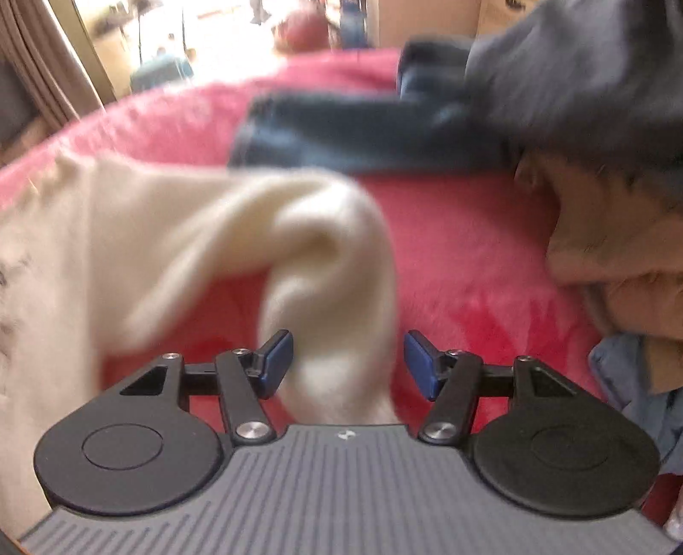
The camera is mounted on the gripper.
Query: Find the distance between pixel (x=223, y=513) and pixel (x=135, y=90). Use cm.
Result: 161 centimeters.
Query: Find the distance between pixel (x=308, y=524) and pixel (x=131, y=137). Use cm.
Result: 42 centimeters.
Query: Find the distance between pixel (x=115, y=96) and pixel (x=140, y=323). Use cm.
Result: 208 centimeters.
